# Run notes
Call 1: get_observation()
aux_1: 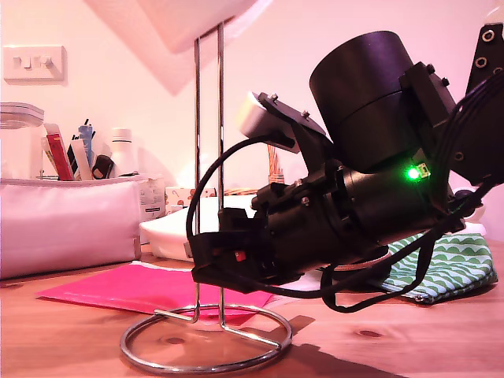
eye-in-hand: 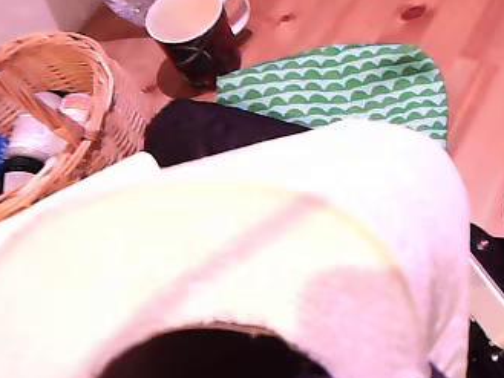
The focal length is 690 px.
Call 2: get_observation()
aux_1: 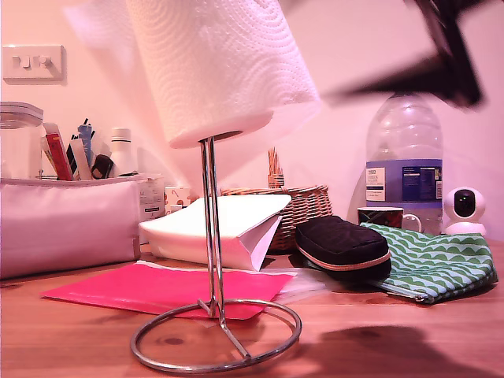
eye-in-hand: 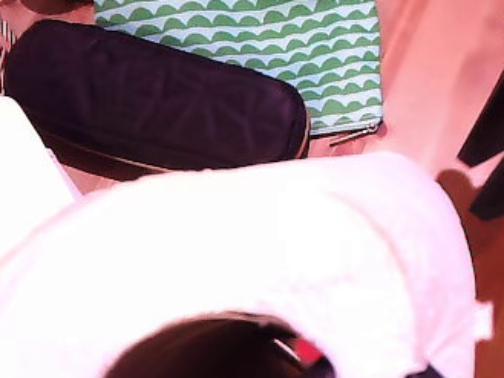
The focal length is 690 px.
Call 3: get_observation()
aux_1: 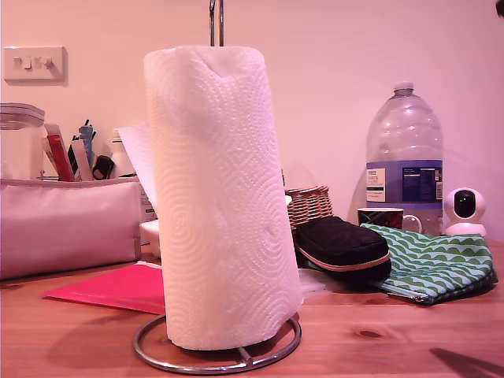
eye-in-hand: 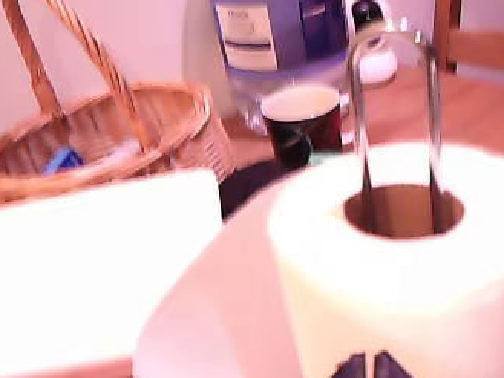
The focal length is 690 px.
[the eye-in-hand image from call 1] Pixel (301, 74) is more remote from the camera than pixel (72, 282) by 574 millimeters.
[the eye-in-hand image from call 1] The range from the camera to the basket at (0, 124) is 757 millimeters.
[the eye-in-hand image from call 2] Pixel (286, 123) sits 504 millimeters from the camera.
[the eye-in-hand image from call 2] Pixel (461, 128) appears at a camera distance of 535 millimeters.
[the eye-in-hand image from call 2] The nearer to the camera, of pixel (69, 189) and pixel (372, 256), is pixel (372, 256).
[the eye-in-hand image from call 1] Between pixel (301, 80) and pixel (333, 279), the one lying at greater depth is pixel (301, 80).
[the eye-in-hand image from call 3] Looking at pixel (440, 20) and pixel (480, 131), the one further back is pixel (440, 20).
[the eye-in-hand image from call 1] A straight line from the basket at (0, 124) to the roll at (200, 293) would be 695 millimeters long.
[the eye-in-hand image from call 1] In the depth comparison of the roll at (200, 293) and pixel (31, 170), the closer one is the roll at (200, 293).
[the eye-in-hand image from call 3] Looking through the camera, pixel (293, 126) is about 695 millimeters away.
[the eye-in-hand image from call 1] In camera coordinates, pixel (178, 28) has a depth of 745 millimeters.
